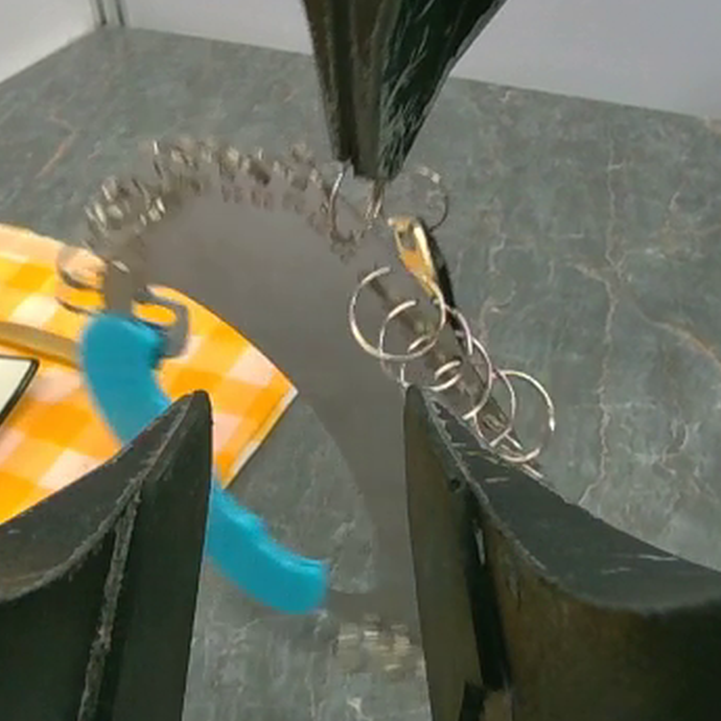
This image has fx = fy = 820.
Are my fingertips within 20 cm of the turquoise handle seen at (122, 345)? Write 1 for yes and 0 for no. 1
